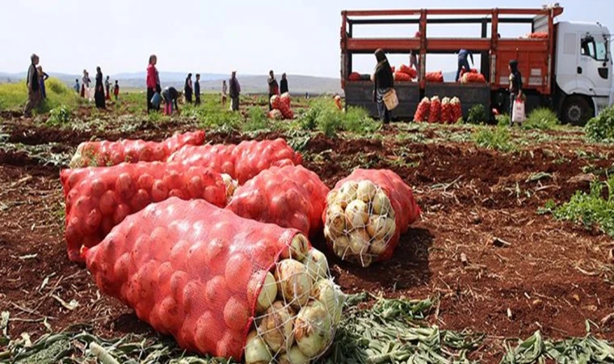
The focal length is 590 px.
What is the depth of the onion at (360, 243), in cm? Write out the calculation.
Endpoints: (359, 228), (359, 254)
True size: about 15.7 cm
Size in the image = 254 - 228 = 26 px
Depth = focal length * true size / size in the image = 590 * 15.7 / 26 = 356.3 cm
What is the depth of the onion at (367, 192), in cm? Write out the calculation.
Endpoints: (366, 179), (366, 202)
True size: about 14.1 cm
Size in the image = 202 - 179 = 23 px
Depth = focal length * true size / size in the image = 590 * 14.1 / 23 = 361.7 cm
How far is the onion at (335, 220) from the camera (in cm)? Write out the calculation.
Endpoints: (334, 202), (334, 238)
True size: about 21.9 cm
Size in the image = 238 - 202 = 36 px
Depth = focal length * true size / size in the image = 590 * 21.9 / 36 = 358.9 cm
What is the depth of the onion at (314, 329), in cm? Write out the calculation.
Endpoints: (313, 300), (313, 358)
True size: about 23.6 cm
Size in the image = 358 - 300 = 58 px
Depth = focal length * true size / size in the image = 590 * 23.6 / 58 = 240.1 cm
